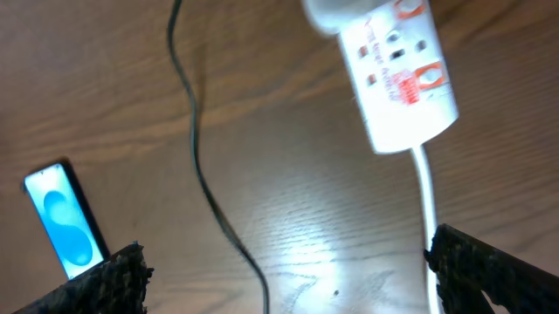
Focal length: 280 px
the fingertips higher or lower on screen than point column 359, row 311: higher
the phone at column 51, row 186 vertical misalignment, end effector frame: 4 in down
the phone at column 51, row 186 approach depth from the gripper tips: 9 in
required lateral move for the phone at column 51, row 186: left
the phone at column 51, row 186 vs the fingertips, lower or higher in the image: higher
